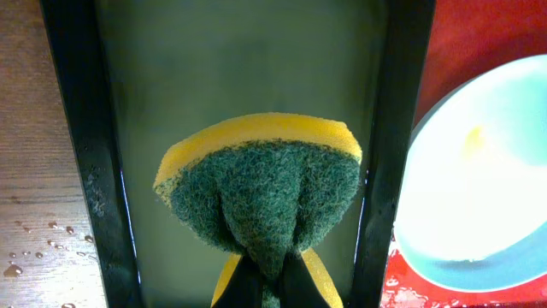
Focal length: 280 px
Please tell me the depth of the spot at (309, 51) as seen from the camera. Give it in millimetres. 178 mm
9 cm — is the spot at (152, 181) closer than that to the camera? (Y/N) N
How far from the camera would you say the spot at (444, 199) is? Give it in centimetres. 22.1 cm
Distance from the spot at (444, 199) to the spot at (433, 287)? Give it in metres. 0.091 m
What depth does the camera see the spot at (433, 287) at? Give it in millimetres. 250 mm
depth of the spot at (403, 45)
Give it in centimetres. 16.2 cm
